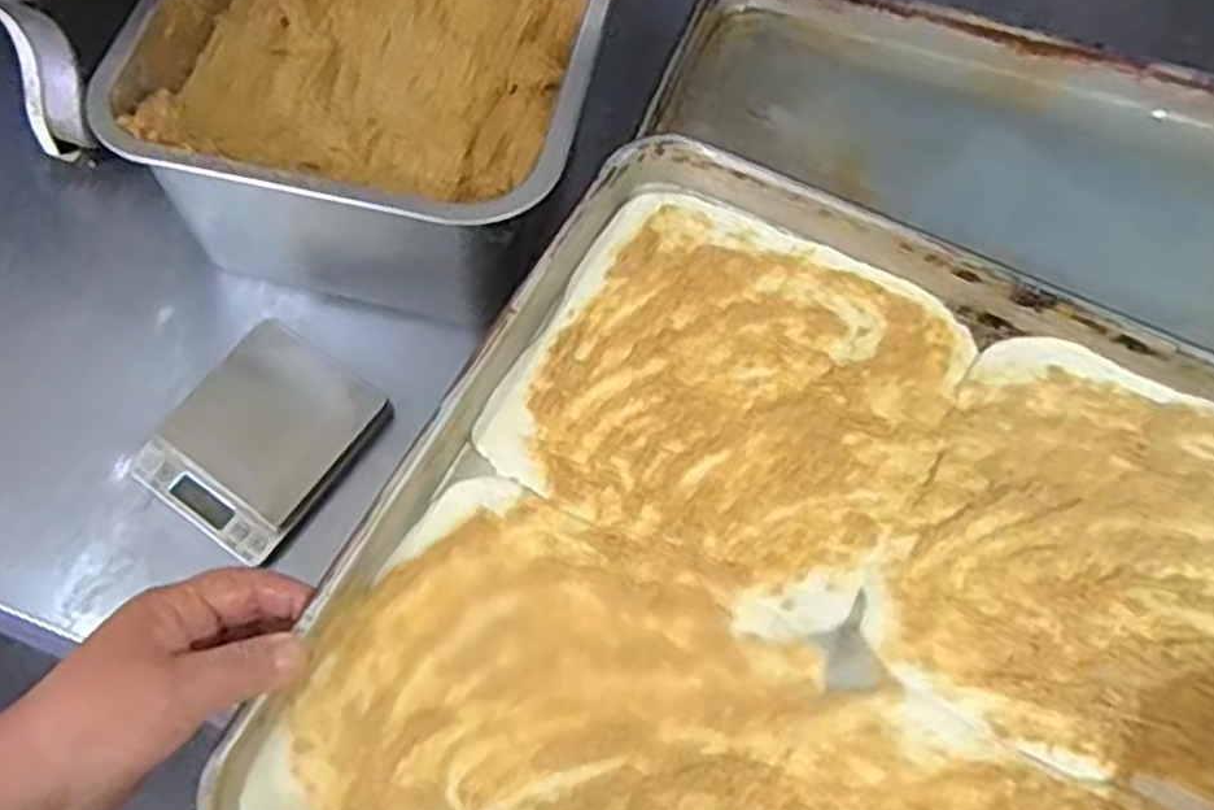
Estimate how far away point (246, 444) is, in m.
0.567
